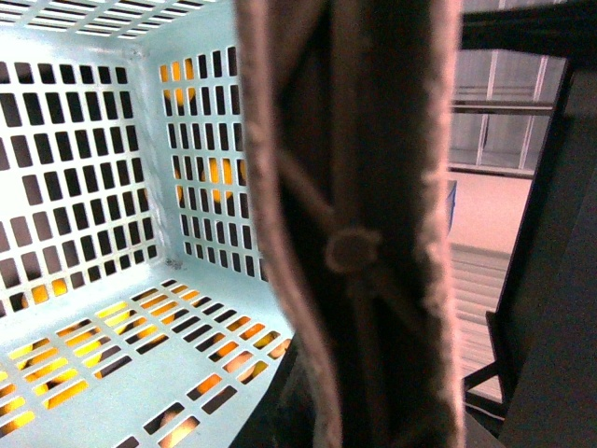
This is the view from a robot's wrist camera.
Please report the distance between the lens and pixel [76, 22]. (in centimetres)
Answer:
22.7 cm
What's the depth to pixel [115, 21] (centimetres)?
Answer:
23.2 cm
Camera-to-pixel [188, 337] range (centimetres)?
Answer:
34.1 cm
